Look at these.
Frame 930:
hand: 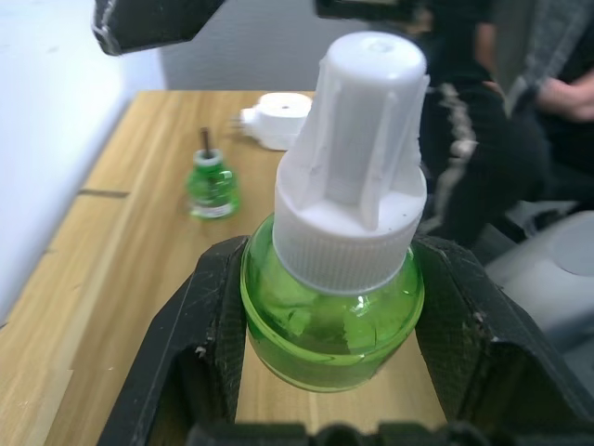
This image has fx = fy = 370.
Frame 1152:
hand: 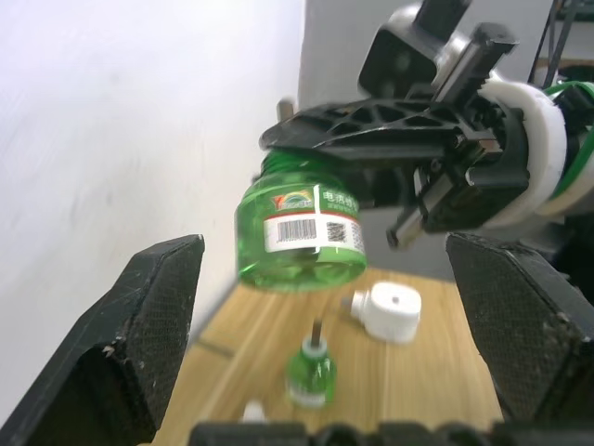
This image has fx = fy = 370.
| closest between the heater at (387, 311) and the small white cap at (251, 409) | The small white cap |
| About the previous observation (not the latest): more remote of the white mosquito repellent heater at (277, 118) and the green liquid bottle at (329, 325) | The white mosquito repellent heater |
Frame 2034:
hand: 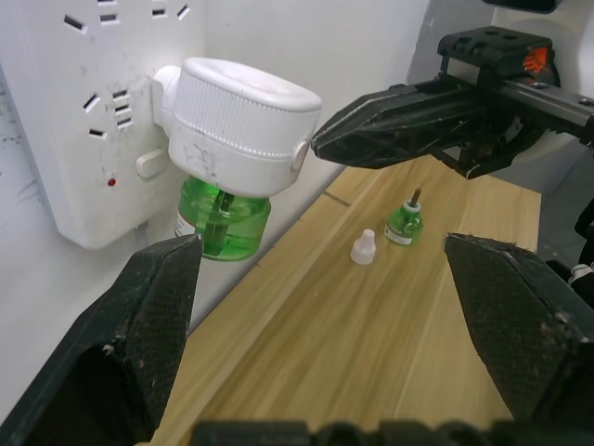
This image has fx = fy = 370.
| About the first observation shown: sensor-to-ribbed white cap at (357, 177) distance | 0.056 metres |
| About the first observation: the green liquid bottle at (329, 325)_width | 0.025 metres |
